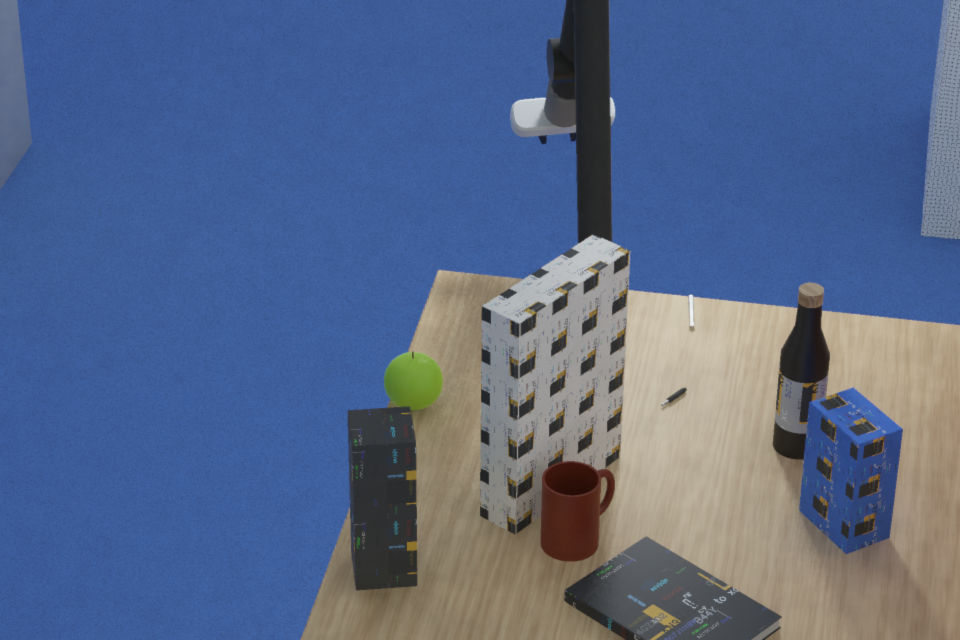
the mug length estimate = 0.11 meters
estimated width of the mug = 0.07 meters
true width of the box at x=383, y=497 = 0.07 meters
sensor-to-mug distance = 2.91 meters
